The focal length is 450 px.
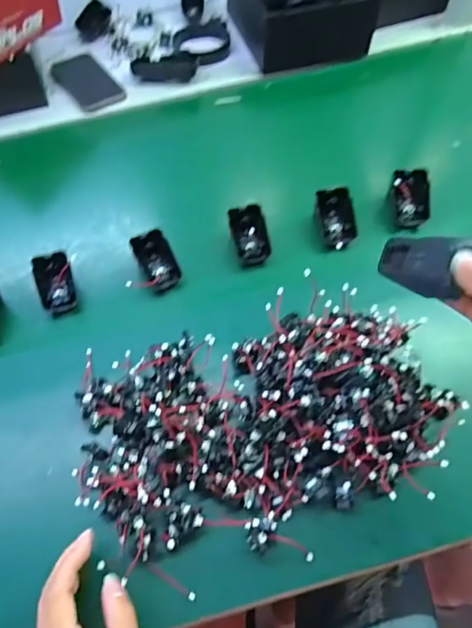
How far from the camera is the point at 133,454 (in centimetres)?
39.8

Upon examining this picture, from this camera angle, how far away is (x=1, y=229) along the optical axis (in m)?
0.793

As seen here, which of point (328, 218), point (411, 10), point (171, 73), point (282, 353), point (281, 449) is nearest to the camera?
point (281, 449)

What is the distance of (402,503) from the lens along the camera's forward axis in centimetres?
41.2

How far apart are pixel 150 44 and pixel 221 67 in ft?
0.471

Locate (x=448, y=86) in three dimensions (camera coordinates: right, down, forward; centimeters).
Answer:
(39.7, -42.7, 94.8)

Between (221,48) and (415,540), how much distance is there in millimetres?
779

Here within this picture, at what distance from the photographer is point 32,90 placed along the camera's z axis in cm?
68.2

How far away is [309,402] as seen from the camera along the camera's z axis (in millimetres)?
399

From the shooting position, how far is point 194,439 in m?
0.403

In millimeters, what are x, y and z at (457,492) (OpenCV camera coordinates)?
(194, 161, 410)

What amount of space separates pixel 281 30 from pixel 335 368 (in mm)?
581

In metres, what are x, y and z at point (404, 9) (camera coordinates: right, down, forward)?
(0.273, -0.502, 0.828)

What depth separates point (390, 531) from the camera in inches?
16.01

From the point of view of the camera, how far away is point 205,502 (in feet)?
1.311

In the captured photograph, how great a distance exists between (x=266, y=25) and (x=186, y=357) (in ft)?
1.831

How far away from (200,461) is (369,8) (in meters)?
0.718

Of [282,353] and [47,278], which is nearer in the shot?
[282,353]

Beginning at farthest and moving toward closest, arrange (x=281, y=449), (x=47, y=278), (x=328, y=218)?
1. (x=328, y=218)
2. (x=47, y=278)
3. (x=281, y=449)

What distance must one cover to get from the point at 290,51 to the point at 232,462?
2.214ft

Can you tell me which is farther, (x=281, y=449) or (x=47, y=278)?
(x=47, y=278)

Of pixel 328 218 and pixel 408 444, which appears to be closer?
pixel 408 444

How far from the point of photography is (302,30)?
754mm
